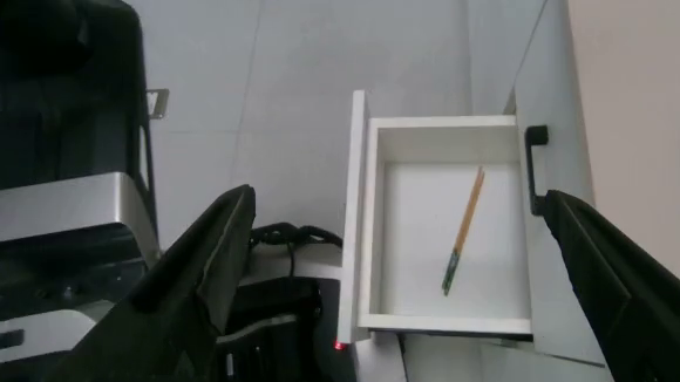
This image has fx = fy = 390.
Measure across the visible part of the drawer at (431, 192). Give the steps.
Physical span ≈ 33.1 cm
Edge pixels: (430, 117), (434, 330)
Span in pixels = √((434 - 430)² + (330 - 117)²) = 213 px
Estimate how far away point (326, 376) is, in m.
0.801
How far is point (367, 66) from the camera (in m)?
1.321
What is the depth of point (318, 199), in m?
1.206
